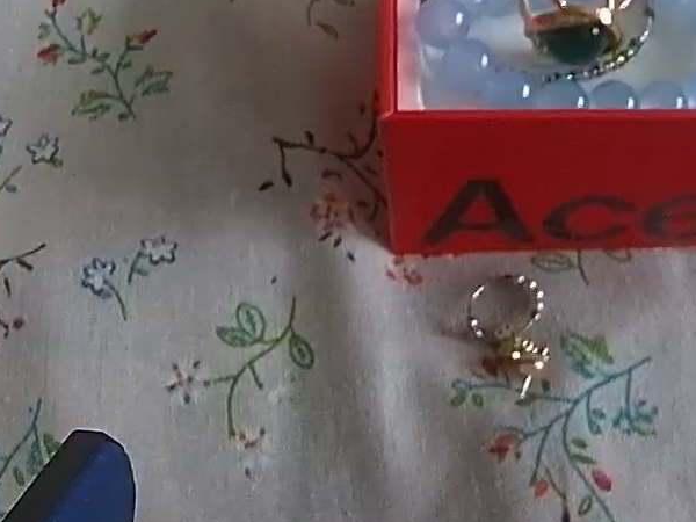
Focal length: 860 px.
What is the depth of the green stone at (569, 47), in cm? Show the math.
Physical size ≈ 1.7 cm
Endpoints: (542, 52), (616, 39)
Size in the image = √((616 - 542)² + (52 - 39)²) = 75 px
Depth = focal length · physical size / size in the image = 860 · 1.7 / 75 = 19.5 cm
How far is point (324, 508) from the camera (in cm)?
17.1
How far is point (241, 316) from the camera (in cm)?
19.0
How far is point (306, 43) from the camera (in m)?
0.231
